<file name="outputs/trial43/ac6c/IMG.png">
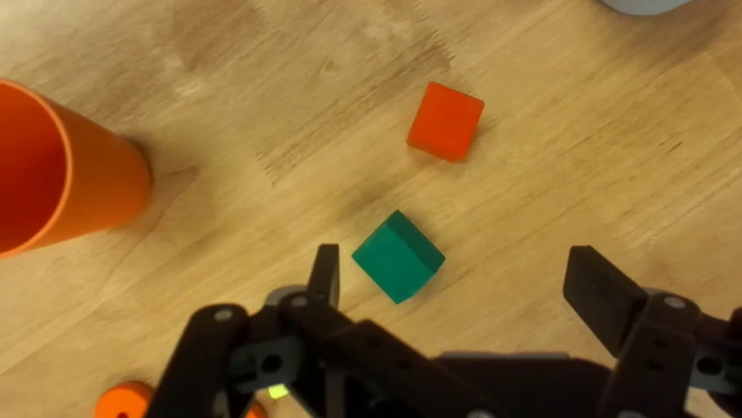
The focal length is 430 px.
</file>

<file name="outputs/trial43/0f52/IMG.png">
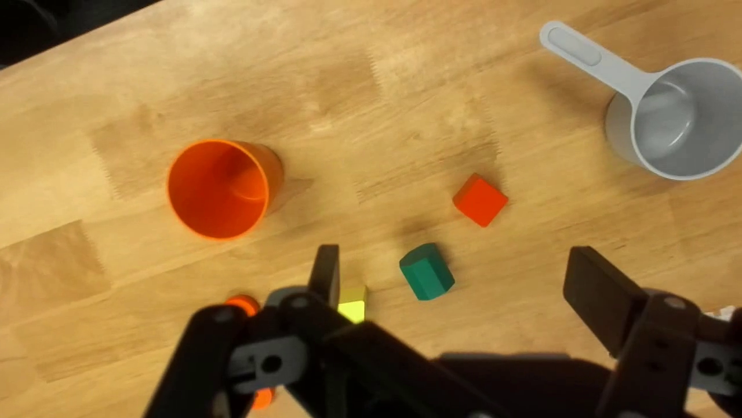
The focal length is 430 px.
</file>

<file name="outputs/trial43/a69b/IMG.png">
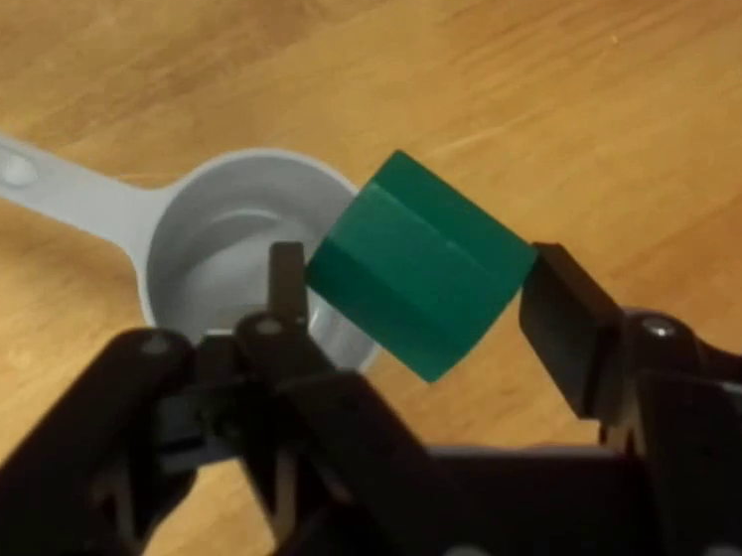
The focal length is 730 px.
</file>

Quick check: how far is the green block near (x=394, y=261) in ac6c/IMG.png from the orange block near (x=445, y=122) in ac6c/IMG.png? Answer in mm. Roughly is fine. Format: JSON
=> {"answer_mm": 79}
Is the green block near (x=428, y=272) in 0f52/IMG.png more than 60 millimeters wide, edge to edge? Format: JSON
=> {"answer": false}
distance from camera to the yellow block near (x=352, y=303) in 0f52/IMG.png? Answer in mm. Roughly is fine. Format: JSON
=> {"answer_mm": 382}
